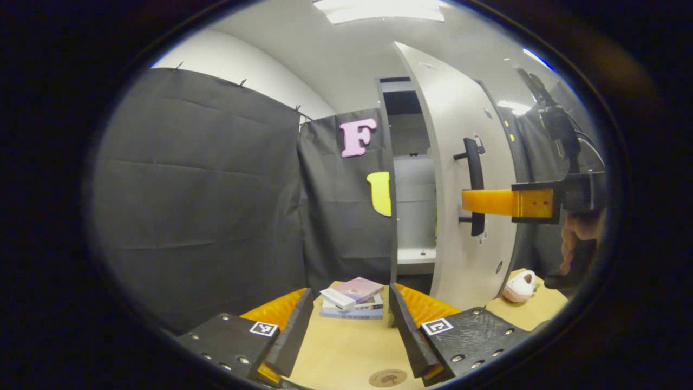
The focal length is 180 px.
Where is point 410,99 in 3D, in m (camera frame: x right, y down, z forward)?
(0.258, -0.443, 0.558)

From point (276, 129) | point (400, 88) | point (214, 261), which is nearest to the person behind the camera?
point (400, 88)

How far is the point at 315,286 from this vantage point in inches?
48.12

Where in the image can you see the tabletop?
(346, 352)

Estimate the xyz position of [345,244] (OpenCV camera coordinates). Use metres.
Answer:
(-0.004, 0.387, 1.209)

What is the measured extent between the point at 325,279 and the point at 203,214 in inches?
40.33

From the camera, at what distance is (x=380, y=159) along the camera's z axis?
4.086 feet

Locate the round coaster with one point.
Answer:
(387, 377)

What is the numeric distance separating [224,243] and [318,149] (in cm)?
106.3

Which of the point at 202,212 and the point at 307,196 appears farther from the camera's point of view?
the point at 307,196

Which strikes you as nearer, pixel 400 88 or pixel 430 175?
pixel 400 88

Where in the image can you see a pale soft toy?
(518, 286)

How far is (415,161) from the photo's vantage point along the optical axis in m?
0.732

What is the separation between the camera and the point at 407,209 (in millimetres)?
744

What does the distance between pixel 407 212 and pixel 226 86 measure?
1.476 m

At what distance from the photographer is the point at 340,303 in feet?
2.005

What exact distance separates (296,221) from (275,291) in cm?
61.8

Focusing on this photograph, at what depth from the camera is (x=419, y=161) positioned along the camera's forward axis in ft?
2.388

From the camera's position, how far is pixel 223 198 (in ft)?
2.601

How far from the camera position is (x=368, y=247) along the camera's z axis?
3.806 ft
